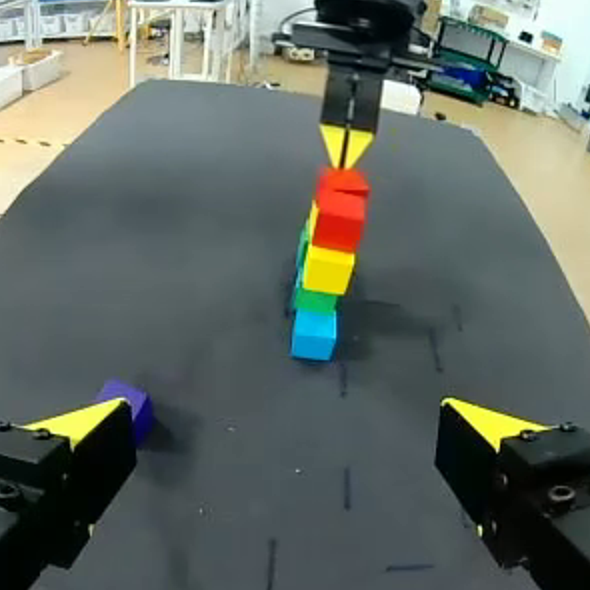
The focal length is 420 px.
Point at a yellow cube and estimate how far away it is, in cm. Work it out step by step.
Position in the image: (331, 271)
Opposite edges: (304, 266), (351, 276)
Size in the image = sqrt((351 - 304)**2 + (276 - 266)**2) = 48 px
Physical size ~ 3.3 cm
Distance from the camera = focal length * physical size / size in the image = 420 * 3.3 / 48 = 28.9 cm
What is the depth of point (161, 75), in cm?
293.0
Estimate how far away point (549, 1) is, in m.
3.465
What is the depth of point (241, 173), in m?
0.521
